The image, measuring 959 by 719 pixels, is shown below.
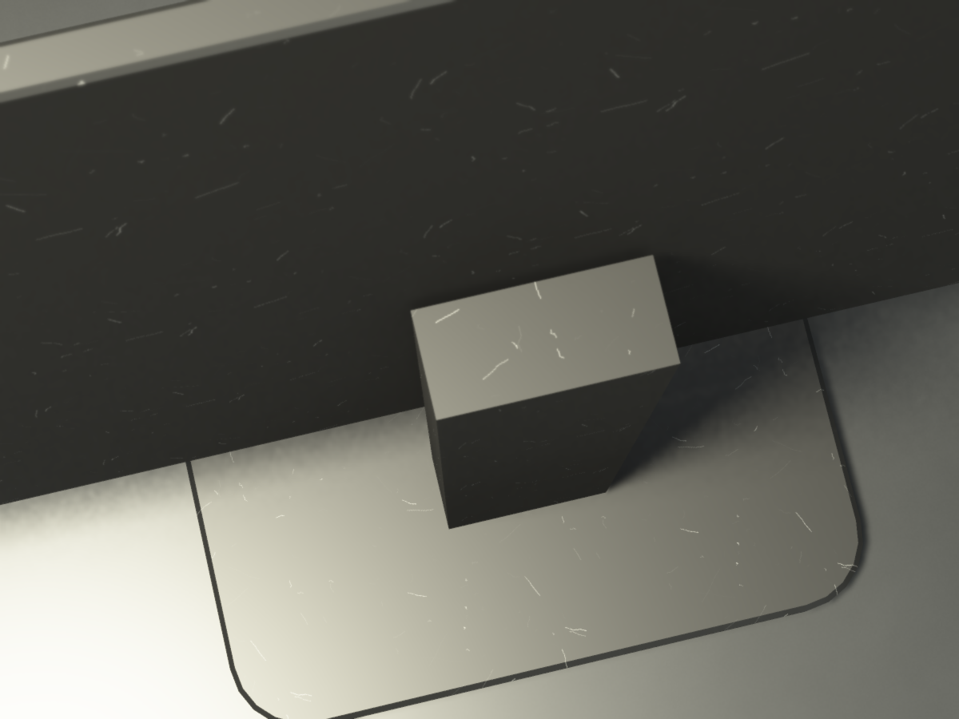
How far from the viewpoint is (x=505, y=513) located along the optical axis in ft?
2.42

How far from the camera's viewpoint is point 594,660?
74.1 centimetres

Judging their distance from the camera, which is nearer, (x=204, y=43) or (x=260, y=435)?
(x=204, y=43)

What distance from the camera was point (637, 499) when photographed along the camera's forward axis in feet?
2.45

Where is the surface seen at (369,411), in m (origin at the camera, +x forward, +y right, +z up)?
(0.623, -0.031, -0.015)

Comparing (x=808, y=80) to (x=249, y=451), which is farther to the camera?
(x=249, y=451)

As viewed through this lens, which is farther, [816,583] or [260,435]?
[816,583]

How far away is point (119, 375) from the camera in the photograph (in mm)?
486

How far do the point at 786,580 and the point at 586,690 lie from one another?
7.7cm

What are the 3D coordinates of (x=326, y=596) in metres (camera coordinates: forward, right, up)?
(0.742, -0.052, -0.080)

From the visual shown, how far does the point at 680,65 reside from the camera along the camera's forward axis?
346mm

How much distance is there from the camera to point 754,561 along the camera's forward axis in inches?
29.31

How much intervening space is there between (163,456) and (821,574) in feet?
0.81

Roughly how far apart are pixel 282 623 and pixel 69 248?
388 millimetres

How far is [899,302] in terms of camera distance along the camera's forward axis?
770mm

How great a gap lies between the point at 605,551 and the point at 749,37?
0.42m

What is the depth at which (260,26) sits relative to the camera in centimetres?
28.8
